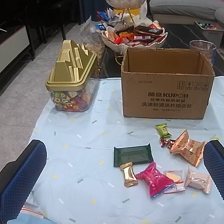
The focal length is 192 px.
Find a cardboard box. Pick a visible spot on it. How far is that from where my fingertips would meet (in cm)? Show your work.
Where the fingertips would meet: at (124, 137), depth ≈ 13.1 cm
Cardboard box: at (167, 84), depth ≈ 45.4 cm
Forward = object depth - fingertip depth = 45.4 - 13.1 = 32.3 cm
Right of the fingertips ≈ 10.3 cm
Down from the fingertips ≈ -4.1 cm
Distance = sqrt(forward^2 + right^2 + down^2) = sqrt(32.3^2 + 10.3^2 + (-4.1)^2) = 34.1 cm
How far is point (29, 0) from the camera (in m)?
1.529
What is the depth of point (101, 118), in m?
0.539
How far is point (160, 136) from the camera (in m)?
0.469
